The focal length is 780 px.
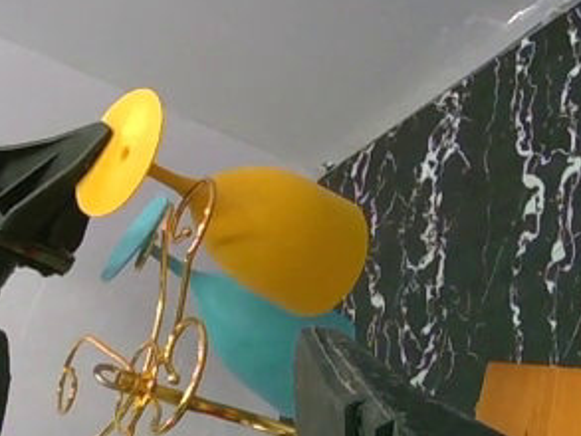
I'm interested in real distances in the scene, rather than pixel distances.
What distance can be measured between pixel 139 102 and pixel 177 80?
23.36 inches

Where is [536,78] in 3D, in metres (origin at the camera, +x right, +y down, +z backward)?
(0.228, -0.131, -0.773)

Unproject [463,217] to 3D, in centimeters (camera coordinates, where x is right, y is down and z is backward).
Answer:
(16.5, 0.0, -78.6)

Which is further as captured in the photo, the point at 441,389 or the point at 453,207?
the point at 453,207

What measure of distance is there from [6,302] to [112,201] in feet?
1.689

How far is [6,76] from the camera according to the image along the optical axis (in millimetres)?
942

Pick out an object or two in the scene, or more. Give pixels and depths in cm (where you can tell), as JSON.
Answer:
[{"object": "glass stem", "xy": [173, 185]}, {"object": "rack", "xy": [145, 375], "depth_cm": 42.5}]

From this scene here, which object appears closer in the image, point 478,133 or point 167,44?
point 478,133

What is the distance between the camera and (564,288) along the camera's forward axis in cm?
63.7

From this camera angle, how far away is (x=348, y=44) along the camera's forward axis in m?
0.904

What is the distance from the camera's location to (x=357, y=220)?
0.488 meters

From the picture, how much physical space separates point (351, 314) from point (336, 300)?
16.39 inches

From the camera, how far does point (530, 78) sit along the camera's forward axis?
0.779 meters

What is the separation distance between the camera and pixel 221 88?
1004 millimetres

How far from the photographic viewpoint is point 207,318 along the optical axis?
544mm

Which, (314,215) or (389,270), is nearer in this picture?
(314,215)

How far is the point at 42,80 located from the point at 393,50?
43.1cm

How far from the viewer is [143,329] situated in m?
0.922
